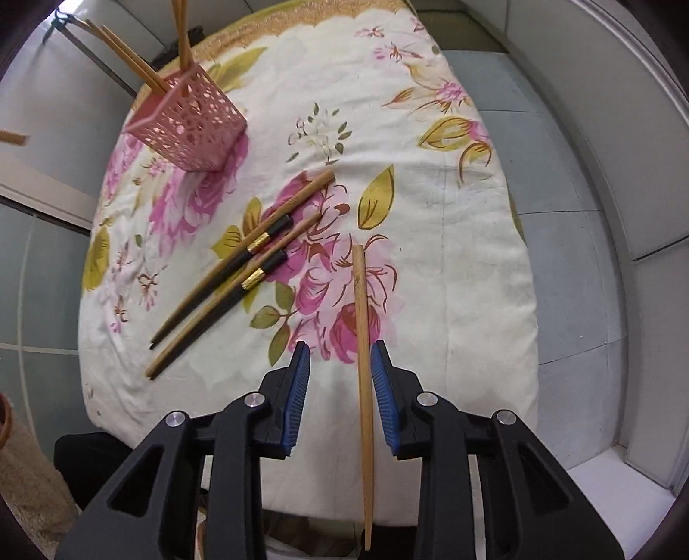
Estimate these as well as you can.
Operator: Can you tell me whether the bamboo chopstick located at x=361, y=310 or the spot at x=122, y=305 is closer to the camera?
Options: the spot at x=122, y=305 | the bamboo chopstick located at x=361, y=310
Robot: the bamboo chopstick located at x=361, y=310
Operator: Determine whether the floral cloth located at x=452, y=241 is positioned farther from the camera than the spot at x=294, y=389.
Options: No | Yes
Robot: Yes
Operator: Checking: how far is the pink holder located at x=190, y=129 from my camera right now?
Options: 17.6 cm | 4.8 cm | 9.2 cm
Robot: 17.6 cm
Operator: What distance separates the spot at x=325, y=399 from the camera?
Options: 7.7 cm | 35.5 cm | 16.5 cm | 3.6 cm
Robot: 16.5 cm
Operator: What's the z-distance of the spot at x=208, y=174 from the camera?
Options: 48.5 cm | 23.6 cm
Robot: 23.6 cm
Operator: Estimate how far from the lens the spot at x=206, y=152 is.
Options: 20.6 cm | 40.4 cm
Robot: 20.6 cm
